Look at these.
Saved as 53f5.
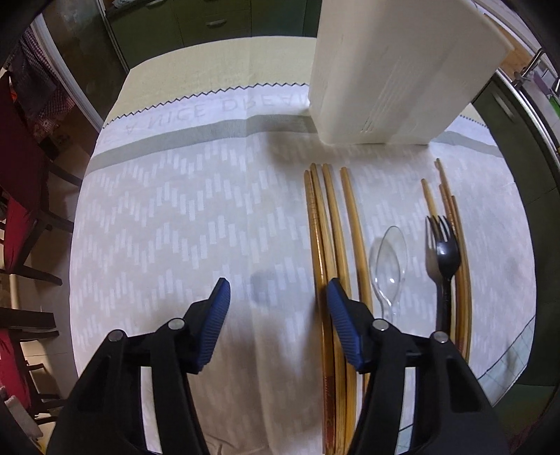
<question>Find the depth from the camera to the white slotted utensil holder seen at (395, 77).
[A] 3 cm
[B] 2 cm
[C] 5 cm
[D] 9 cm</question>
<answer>[D]</answer>
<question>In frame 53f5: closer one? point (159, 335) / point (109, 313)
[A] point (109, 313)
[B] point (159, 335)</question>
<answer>[B]</answer>
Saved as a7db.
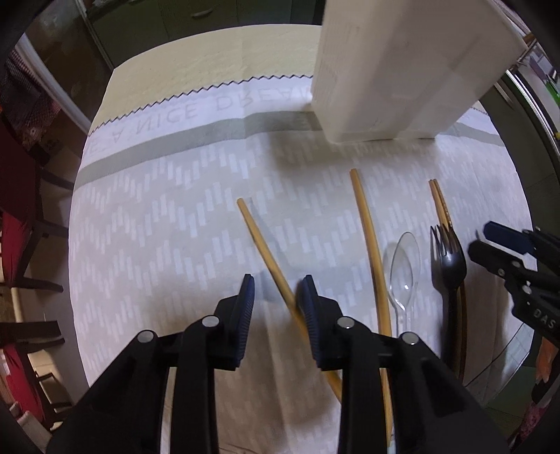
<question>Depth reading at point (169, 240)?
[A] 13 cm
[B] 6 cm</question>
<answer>[A]</answer>
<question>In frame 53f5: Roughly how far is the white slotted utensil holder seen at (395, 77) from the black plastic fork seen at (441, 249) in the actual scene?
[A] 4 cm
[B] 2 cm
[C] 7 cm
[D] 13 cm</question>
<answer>[D]</answer>
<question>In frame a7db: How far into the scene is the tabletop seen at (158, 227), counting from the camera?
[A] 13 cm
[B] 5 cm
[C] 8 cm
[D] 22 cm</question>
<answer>[A]</answer>
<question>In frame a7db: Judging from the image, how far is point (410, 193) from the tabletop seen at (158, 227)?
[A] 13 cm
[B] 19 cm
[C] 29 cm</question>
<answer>[B]</answer>
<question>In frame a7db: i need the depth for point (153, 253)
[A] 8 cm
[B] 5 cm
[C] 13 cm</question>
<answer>[C]</answer>
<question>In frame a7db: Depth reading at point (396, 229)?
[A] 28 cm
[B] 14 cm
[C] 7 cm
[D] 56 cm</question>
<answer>[B]</answer>
